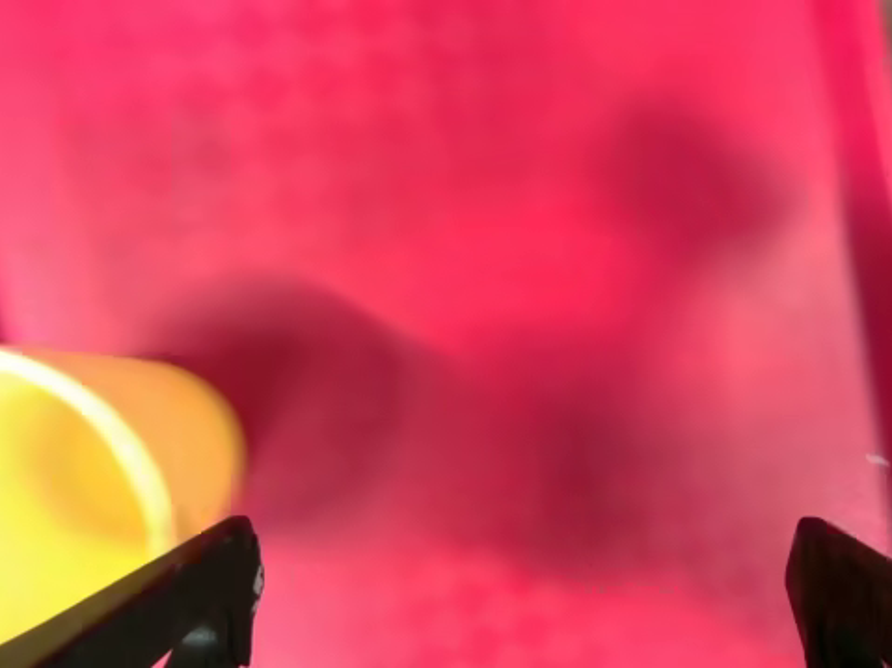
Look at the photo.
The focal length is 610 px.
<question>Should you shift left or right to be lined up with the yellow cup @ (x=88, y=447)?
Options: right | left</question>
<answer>left</answer>
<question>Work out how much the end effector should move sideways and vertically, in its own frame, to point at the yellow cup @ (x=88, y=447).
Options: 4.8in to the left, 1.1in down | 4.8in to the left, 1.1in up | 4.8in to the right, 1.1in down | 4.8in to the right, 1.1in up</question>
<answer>4.8in to the left, 1.1in down</answer>
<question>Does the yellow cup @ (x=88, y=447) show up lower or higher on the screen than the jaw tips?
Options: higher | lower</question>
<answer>higher</answer>
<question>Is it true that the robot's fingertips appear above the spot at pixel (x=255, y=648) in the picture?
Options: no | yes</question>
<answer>yes</answer>
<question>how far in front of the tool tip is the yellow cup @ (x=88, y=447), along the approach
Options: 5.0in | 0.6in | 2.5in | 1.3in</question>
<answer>2.5in</answer>
